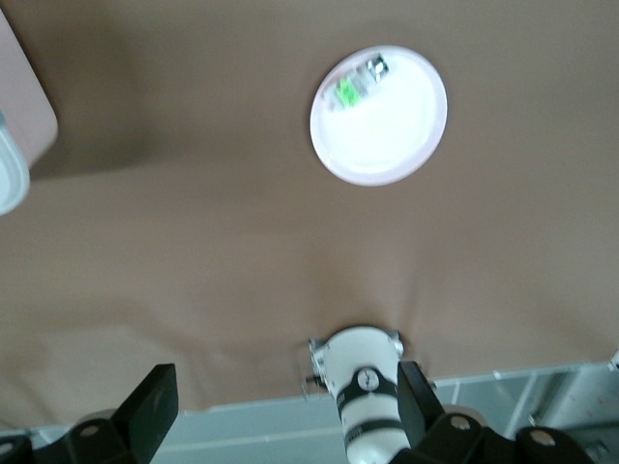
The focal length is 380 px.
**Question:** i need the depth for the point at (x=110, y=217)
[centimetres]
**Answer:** 57.1 cm

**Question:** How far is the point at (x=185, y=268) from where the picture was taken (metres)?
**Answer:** 0.639 m

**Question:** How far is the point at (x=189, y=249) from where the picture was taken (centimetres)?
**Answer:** 61.6 cm

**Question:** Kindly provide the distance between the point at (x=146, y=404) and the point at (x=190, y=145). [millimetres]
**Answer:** 447 mm

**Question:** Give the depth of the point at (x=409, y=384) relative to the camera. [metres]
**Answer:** 0.129 m

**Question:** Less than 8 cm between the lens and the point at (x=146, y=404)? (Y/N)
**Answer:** N

